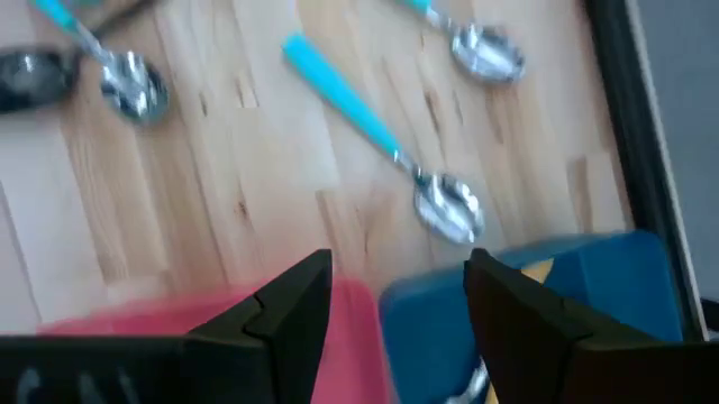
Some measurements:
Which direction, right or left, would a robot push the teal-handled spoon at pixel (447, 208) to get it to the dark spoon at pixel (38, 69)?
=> left
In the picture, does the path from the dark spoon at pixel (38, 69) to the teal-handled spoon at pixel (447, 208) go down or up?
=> down
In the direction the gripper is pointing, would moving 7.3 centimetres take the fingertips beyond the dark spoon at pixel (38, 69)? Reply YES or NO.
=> NO
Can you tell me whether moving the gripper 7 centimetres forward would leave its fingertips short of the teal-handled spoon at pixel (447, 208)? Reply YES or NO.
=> YES
